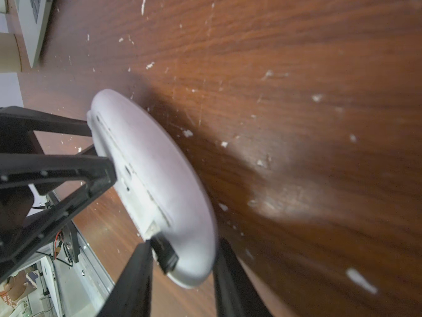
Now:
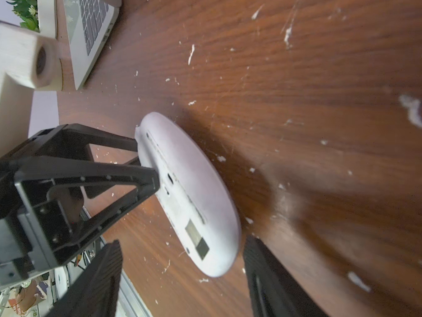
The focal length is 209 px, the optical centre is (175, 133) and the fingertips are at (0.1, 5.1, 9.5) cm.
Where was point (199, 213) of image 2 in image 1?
[163, 213]
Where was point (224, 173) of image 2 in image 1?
[191, 151]
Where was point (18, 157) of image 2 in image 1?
out of view
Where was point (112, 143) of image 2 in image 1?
[61, 128]
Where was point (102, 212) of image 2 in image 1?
[43, 216]
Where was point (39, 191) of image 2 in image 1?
out of view
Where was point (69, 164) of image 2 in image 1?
out of view
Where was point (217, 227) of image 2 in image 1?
[186, 230]
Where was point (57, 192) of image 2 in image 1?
out of view
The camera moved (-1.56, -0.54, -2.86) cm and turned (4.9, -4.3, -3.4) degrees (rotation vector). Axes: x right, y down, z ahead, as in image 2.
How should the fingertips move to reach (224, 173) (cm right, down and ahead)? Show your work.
In image 1: (191, 151)
Lens distortion: small
Without the rotation = (191, 151) rotated by (-4.9, 4.3, 3.4) degrees = (206, 171)
Shift in x = 206 - 224 = -18 px
Pixels from centre = 206 - 175 = 31 px
Depth = (focal length * move right - pixels from centre * move ahead) / shift = (209 * (-1.56) - 31 * (-2.86)) / (-18) = (-326.04 - (-88.66)) / (-18) = -237.38 / (-18) = 13.2 cm
Right of the camera ≈ 3.1 cm
Down from the camera ≈ 2.3 cm
From the fingertips = (right, down, depth) - fingertips = (3.1, 2.3, 13.2) - (0.1, 5.1, 9.5) = (3.0, -2.8, 3.7) cm
Between the fingers? no
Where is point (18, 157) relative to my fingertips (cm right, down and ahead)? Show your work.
In image 1: out of view, so can't triangulate
Depth by eye ≈ 13.7 cm
Right of the camera ≈ -10.3 cm
Down from the camera ≈ 1.4 cm
From the fingertips = (right, down, depth) - fingertips = (-10.3, 1.4, 13.7) - (0.1, 5.1, 9.5) = (-10.4, -3.7, 4.2) cm
Between the fingers? no
